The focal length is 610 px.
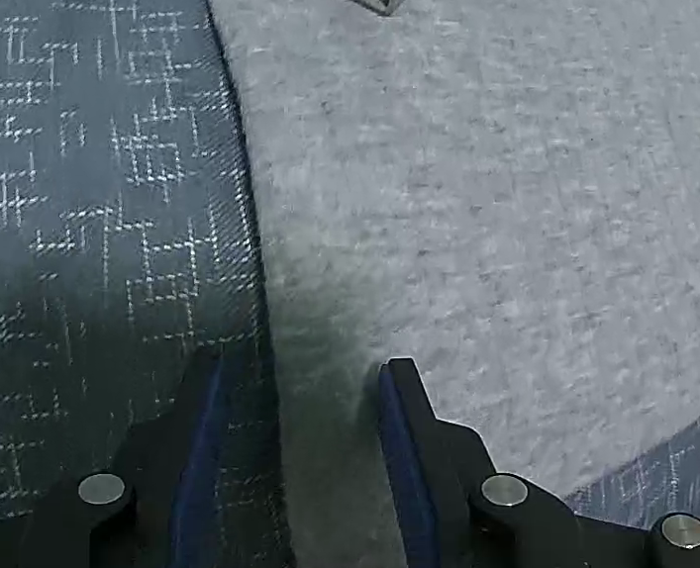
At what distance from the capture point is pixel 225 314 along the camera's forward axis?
0.143m

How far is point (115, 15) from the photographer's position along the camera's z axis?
0.140 meters

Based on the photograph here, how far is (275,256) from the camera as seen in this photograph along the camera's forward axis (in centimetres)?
14.2

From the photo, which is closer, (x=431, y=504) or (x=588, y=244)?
(x=431, y=504)

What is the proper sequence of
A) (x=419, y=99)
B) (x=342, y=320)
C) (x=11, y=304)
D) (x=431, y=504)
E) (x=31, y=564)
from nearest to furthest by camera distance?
(x=31, y=564) < (x=431, y=504) < (x=11, y=304) < (x=342, y=320) < (x=419, y=99)

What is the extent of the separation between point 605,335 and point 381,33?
11.6 cm

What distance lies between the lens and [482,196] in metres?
0.170

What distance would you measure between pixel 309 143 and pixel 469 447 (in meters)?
0.088

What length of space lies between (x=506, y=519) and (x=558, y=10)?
0.193 metres

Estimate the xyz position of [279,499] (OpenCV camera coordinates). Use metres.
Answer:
(-0.016, 0.053, 0.142)

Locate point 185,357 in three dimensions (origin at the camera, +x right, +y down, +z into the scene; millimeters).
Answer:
(-38, 18, 138)

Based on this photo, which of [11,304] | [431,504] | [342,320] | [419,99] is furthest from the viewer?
[419,99]

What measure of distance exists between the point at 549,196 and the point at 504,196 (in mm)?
18

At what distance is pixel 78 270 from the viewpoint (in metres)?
0.130

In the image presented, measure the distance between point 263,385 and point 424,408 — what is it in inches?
1.94

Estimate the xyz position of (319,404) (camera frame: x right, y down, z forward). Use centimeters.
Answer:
(-0.7, 2.8, 14.0)

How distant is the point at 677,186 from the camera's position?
0.212 m

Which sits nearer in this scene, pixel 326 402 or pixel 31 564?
pixel 31 564

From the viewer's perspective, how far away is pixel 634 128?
0.679 ft

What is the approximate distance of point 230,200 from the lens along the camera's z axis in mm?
147

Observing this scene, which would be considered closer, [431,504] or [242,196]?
[431,504]

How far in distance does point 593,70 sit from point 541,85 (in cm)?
3.3

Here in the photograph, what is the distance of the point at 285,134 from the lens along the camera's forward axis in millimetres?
150
